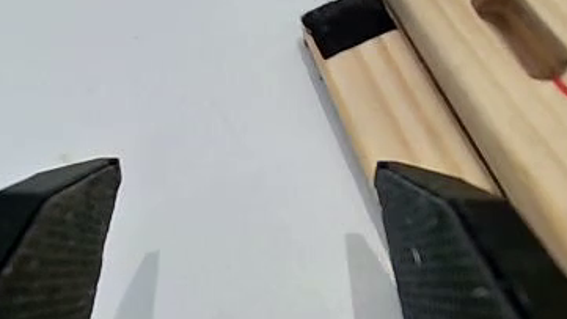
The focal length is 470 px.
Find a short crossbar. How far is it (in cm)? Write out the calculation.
Position in the image: (402, 109)
Endpoints: (348, 137), (434, 83)
Span in the image = √((434 − 348)² + (137 − 83)²) = 102 px
True span ≈ 2.6 cm
Distance from the camera = focal length × true span ÷ span in the image = 470 × 2.6 ÷ 102 = 12.0 cm
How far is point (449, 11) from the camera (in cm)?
12.1
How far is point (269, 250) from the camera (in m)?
0.131
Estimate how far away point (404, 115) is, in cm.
12.2
